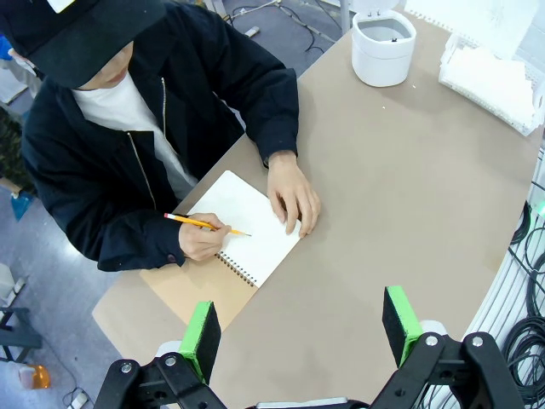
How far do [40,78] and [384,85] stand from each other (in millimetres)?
1687

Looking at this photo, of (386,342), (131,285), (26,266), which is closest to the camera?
(386,342)

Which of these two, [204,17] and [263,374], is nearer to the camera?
[263,374]

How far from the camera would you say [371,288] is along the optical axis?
50.3 cm

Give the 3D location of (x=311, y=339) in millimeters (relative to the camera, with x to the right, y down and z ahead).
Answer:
(67, 222, 488)

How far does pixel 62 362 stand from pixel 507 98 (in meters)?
2.292

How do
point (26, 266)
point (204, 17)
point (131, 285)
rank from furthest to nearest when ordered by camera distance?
point (26, 266) → point (131, 285) → point (204, 17)

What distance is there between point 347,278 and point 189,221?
0.288 m

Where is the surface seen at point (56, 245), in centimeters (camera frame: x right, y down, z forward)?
(-136.3, 23.6, 161.6)

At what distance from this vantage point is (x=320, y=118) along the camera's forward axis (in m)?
0.641

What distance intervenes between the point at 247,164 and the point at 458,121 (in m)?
0.485

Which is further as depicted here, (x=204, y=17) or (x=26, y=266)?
(x=26, y=266)

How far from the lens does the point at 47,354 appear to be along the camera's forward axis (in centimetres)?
137.7

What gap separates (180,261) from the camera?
1.754ft

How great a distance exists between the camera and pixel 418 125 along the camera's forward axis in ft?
1.968

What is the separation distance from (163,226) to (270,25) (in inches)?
84.90

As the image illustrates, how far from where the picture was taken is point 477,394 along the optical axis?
0.245 feet

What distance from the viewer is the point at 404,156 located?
579 millimetres

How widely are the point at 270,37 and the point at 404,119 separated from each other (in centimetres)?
183.1

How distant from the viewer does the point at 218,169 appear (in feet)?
2.085

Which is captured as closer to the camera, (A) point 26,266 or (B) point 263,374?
(B) point 263,374

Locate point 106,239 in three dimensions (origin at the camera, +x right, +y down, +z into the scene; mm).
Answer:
(-315, 60, 530)

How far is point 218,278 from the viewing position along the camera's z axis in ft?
1.809
